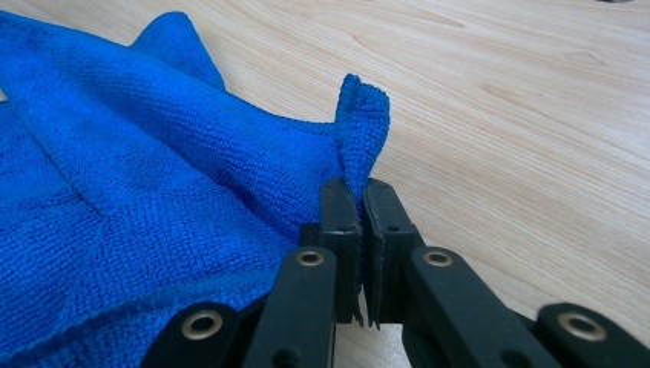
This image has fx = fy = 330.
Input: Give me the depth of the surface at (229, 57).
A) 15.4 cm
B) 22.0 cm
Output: B)
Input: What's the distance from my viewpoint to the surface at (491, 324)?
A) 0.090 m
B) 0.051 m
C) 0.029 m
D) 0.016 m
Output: B)
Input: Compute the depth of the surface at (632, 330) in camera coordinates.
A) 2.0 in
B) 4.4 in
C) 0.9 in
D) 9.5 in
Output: B)
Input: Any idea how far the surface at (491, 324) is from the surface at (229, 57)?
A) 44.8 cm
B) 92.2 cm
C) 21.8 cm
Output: C)
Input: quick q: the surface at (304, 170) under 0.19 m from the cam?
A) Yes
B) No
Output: A)
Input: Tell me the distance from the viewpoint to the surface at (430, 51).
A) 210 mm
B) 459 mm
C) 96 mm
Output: A)
